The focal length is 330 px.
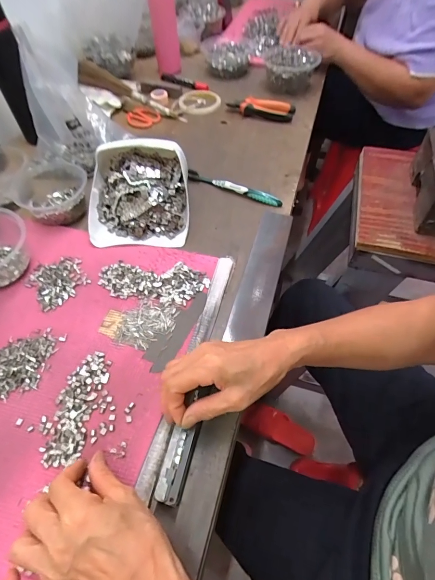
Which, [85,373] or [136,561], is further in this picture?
[85,373]

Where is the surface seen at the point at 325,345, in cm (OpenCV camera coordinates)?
(10.9, 5.6, 33.5)

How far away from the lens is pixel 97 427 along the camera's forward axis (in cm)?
34.6

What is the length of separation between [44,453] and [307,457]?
822mm

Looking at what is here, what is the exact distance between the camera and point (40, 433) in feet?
1.13

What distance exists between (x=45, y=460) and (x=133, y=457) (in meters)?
0.09

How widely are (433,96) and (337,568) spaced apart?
1085mm

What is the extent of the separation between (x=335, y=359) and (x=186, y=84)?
2.520ft

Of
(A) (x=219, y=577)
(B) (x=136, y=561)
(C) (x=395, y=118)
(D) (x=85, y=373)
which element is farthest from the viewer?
(C) (x=395, y=118)

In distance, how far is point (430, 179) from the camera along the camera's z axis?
536mm

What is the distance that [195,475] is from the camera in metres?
0.33

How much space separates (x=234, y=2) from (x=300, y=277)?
3.394ft

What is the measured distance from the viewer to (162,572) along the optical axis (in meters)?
0.24

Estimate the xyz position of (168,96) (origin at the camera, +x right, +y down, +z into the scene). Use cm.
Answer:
(-11.5, -45.8, 77.8)

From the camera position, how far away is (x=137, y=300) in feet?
1.44

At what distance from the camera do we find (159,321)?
420 mm

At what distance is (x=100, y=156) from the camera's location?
53.4cm

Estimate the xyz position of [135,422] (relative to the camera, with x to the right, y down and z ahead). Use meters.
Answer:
(-0.087, 0.141, 0.350)

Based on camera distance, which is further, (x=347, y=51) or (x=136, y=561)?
(x=347, y=51)

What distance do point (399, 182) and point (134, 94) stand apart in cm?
60.3

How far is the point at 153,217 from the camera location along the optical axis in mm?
513

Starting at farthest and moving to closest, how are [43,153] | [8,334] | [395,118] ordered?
[395,118], [43,153], [8,334]

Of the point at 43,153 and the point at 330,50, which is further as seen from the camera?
the point at 330,50
